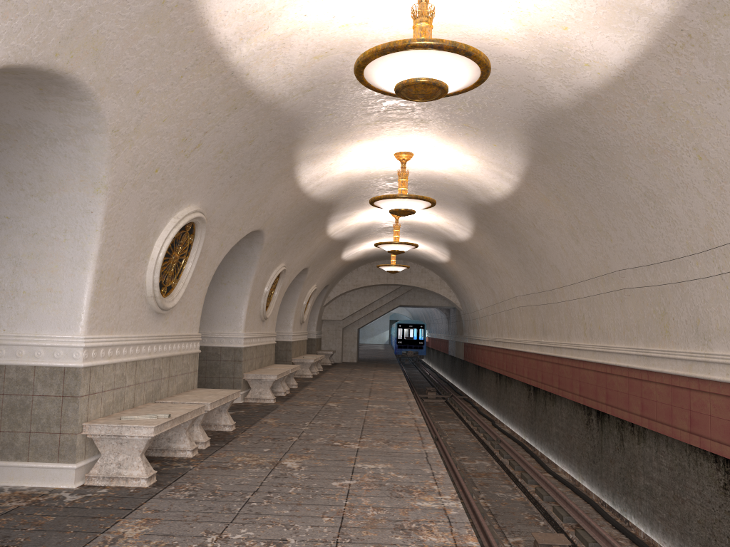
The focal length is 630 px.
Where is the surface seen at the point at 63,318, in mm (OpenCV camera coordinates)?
(-2507, 371, 5262)

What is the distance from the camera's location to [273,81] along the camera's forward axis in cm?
591

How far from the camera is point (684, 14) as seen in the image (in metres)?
4.18

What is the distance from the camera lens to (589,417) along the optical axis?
9731 mm

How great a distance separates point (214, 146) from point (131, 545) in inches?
150

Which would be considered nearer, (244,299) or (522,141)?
(522,141)

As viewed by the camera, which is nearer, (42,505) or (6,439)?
(42,505)

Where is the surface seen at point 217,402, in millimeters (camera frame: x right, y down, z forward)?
(-1686, 1466, 7204)

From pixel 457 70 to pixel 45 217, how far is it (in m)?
3.47

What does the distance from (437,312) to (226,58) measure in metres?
29.4

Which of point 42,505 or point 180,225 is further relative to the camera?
point 180,225

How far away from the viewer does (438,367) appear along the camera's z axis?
36.8m

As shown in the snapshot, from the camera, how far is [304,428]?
850cm

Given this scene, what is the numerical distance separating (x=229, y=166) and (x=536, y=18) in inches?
140

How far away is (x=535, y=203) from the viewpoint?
9.31 m

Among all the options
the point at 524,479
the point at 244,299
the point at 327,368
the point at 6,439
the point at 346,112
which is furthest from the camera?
the point at 327,368

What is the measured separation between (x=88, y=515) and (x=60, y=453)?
0.95 m

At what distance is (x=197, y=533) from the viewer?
4.10 m

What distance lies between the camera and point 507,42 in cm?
558

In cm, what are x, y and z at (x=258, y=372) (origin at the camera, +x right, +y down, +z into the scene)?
(-195, 182, 1155)

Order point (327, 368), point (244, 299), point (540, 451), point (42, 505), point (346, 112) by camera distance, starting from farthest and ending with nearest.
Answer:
point (327, 368)
point (540, 451)
point (244, 299)
point (346, 112)
point (42, 505)

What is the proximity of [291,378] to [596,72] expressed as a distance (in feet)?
33.8

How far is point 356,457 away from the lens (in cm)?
667
